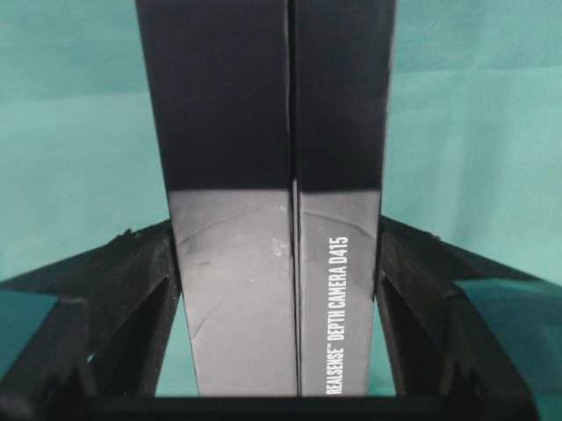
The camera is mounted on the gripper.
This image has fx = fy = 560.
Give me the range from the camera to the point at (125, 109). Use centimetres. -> 27.5 cm
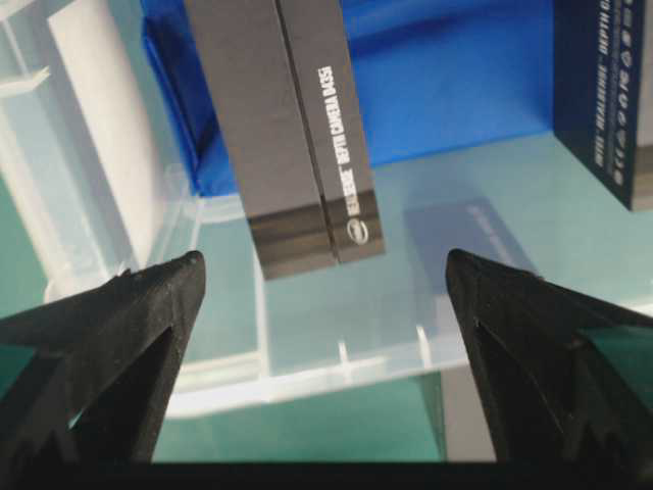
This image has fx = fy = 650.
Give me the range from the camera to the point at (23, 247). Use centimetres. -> 38.5 cm
